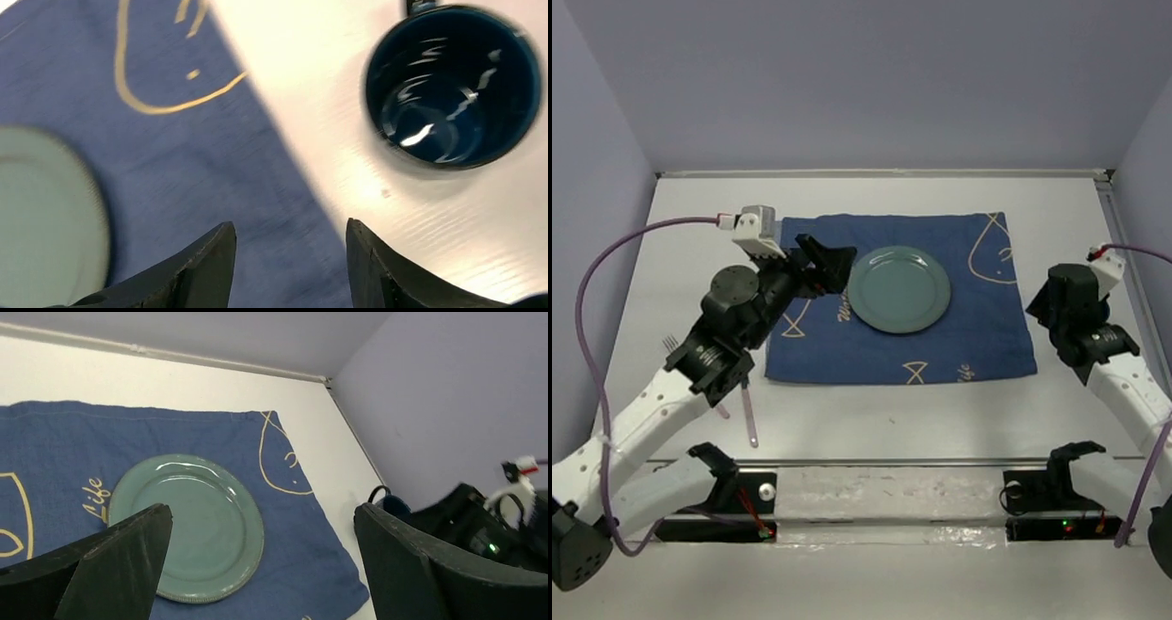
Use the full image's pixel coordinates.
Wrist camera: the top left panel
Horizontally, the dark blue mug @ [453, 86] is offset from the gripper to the right.
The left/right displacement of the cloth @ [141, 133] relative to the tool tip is 13cm to the left.
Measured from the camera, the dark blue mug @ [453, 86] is 26cm away.
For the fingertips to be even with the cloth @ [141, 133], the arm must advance 15cm.
